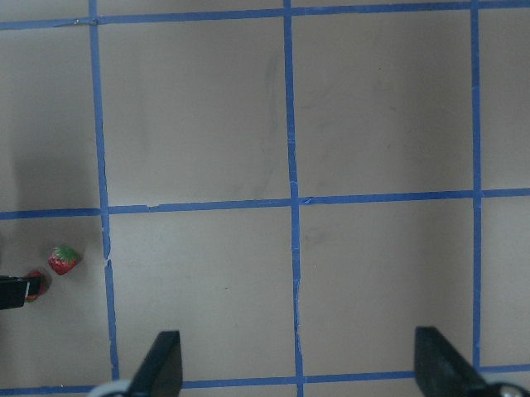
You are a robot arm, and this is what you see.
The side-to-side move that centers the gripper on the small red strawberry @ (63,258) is 26.3 centimeters left.
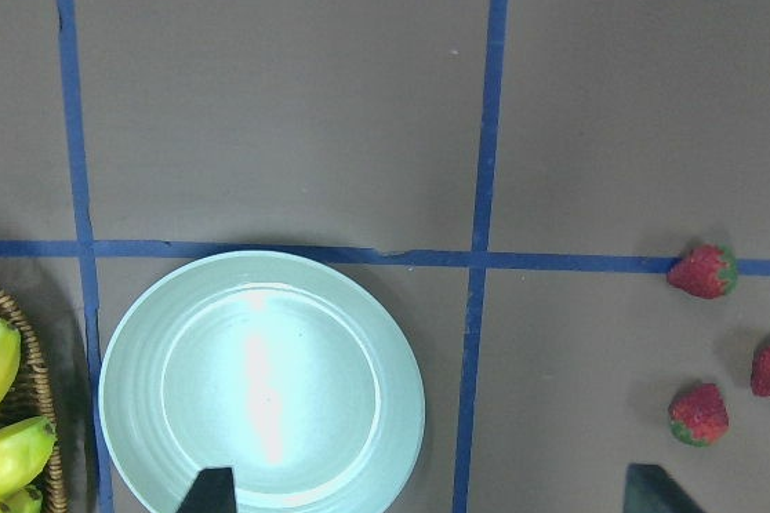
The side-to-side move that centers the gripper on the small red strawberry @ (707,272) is 16.6 centimeters right.
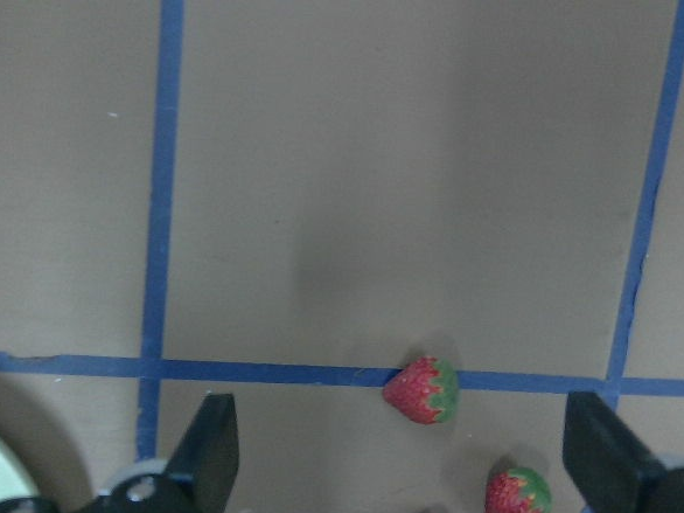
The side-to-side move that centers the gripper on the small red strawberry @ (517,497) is 6.4 centimeters right.
